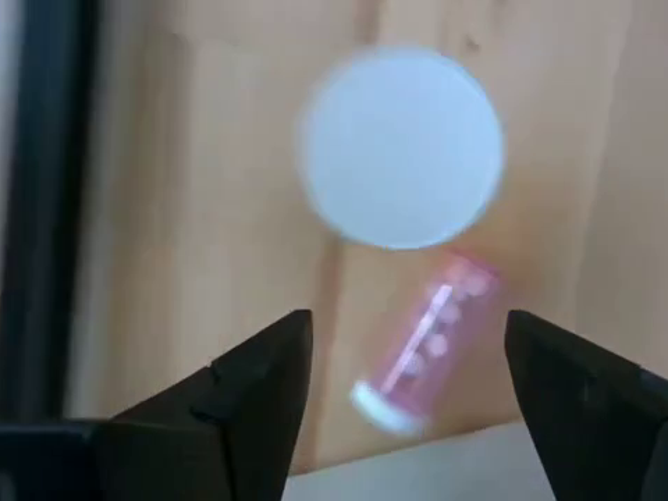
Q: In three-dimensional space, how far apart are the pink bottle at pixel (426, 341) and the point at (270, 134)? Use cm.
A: 9.6
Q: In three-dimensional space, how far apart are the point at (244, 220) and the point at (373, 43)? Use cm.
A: 8.0
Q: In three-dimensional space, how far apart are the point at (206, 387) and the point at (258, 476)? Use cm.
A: 1.6
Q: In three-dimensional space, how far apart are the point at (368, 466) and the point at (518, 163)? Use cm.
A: 12.9
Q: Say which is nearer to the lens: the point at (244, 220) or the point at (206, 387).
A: point at (206, 387)
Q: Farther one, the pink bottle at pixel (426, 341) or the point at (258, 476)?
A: pink bottle at pixel (426, 341)
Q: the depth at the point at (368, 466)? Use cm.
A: 17.3
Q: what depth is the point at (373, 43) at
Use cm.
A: 16.2
